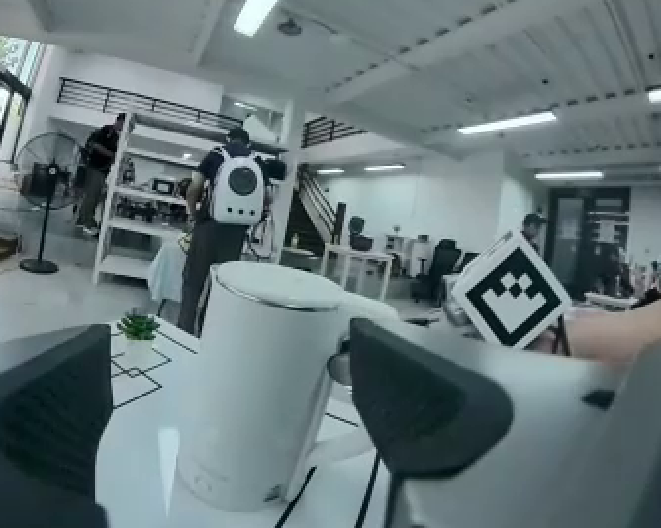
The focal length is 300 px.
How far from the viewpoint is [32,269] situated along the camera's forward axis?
197.3 centimetres

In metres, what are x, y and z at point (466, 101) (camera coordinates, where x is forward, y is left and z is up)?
(3.537, -1.864, 1.953)

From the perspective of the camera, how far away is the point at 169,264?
2.08m

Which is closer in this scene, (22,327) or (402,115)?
(22,327)

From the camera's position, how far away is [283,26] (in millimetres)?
1785

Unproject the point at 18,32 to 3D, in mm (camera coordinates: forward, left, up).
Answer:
(1420, 3306, 2421)

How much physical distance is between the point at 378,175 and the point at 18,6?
20.456 ft

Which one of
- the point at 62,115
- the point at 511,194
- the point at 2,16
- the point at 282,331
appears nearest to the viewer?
the point at 282,331

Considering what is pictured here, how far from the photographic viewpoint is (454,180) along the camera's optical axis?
5.29 m

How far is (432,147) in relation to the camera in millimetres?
4894

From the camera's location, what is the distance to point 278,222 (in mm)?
3785

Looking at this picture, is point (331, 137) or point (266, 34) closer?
point (266, 34)

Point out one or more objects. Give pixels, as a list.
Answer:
- kettle (262, 384)

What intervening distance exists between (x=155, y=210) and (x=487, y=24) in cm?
429.4

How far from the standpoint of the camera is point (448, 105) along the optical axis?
3.74 meters

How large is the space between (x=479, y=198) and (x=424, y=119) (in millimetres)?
1684

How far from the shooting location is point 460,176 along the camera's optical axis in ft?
17.17

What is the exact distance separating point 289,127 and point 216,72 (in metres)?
1.20
